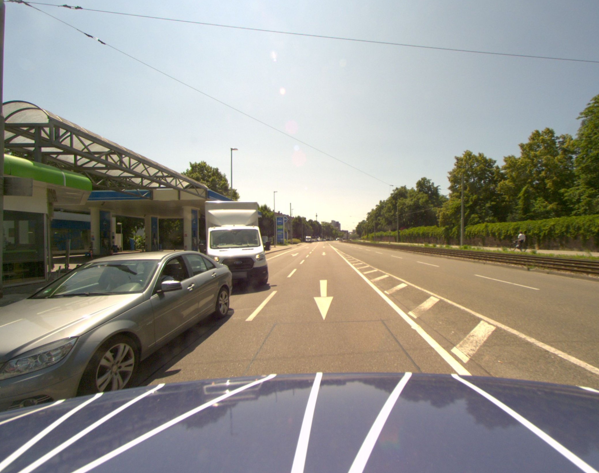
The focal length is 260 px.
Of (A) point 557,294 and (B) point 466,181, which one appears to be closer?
(A) point 557,294

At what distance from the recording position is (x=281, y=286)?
32.1 feet

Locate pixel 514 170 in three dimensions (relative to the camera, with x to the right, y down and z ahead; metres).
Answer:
(28.97, -8.83, 33.36)

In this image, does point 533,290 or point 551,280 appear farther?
point 551,280

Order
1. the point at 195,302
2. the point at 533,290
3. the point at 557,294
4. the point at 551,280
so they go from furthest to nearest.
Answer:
the point at 551,280
the point at 533,290
the point at 557,294
the point at 195,302

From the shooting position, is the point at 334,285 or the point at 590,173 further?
the point at 590,173

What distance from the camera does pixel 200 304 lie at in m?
4.56

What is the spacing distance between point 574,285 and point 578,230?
18.2 metres

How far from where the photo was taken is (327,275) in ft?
38.3

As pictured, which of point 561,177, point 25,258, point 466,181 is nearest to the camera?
point 25,258

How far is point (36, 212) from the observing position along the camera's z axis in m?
9.77

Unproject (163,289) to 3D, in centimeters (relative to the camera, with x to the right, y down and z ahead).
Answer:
(-206, 82, 420)

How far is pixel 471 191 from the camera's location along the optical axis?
38897 mm

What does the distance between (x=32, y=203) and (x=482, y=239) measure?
40.3 meters

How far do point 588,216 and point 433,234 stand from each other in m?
26.8

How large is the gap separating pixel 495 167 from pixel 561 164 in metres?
10.5

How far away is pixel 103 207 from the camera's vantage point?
1026 inches

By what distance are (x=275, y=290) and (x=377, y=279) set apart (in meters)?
4.02

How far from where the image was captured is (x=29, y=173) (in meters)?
8.53

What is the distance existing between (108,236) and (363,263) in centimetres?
2611

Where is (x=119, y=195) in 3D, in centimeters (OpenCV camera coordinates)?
(-1407, -320, 2208)

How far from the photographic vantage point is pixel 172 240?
56.3 m

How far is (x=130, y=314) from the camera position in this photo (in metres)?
3.23
